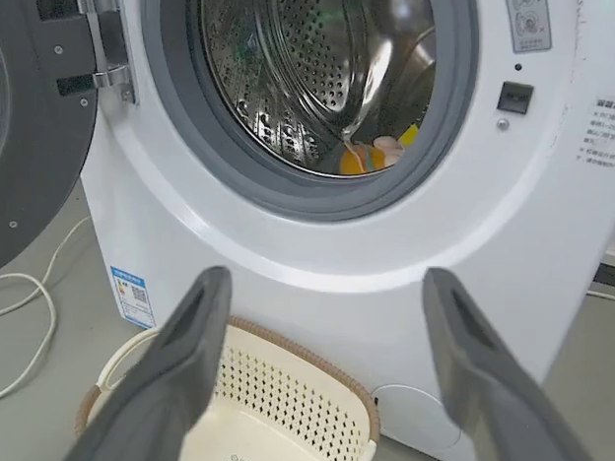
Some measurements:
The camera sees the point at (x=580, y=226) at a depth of 0.38 meters.
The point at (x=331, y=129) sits 0.89 meters from the camera.
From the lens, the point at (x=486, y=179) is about 0.41 meters away.
